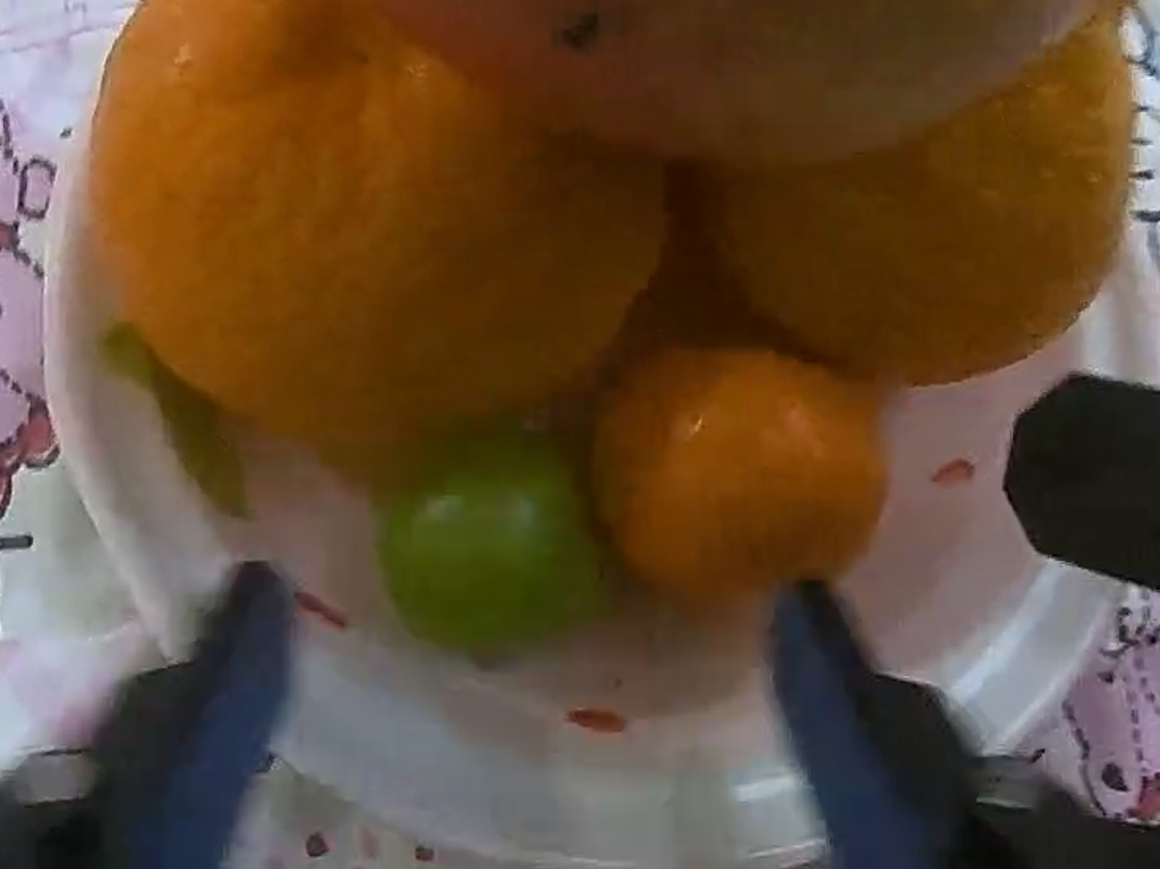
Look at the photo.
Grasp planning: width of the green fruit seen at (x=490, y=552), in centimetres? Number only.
3.0
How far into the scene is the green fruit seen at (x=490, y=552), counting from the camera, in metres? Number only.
0.130
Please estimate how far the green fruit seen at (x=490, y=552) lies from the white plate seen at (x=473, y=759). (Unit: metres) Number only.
0.030
